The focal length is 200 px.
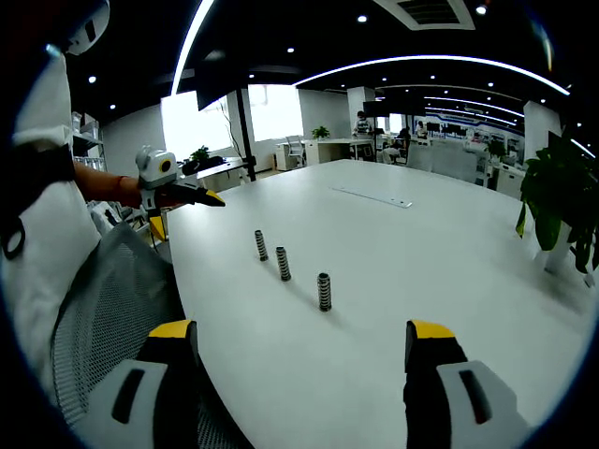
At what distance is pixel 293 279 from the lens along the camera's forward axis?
31.2 cm

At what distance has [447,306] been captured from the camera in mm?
210

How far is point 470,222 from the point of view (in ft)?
1.30

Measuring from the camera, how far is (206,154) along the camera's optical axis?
2.76 metres

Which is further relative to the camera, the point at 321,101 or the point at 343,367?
the point at 321,101

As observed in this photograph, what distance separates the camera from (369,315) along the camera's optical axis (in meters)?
0.23

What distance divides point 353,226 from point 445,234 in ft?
0.73

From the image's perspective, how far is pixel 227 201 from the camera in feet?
2.42

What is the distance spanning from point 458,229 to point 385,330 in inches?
13.83

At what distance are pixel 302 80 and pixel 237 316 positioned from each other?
19.143ft

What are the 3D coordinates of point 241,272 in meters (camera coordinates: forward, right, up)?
(0.338, -0.112, -0.073)

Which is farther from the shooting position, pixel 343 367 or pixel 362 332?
pixel 362 332

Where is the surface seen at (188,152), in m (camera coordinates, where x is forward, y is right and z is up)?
(3.693, -2.611, 1.824)

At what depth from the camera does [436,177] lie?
0.81 metres

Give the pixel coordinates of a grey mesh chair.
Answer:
(104, 289)

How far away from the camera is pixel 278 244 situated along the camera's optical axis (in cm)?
41.1

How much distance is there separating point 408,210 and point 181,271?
1.912ft

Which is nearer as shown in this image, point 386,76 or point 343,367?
point 343,367
